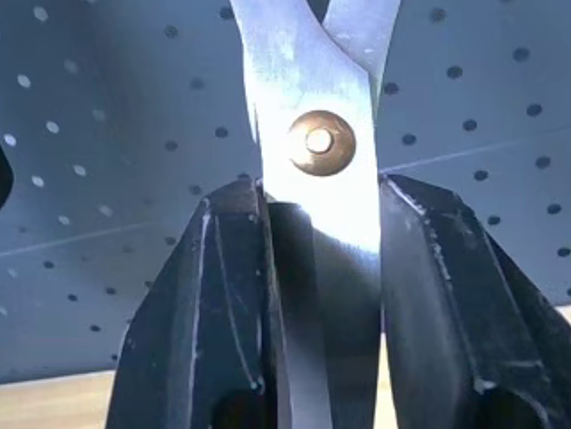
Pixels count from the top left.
* **depth order point (73,164) vs point (561,118) - farther:** Point (73,164)
* **dist point (13,86) to point (41,159):** 0.038 meters
* **point (561,118) to point (562,223) straight line:** 0.049 meters
* **nearest pick (point (406,120), point (41,159)):** Point (406,120)
* **more remote of point (280,169) and point (562,223):** Point (562,223)
* **point (13,86) distance from lens:** 0.291 meters
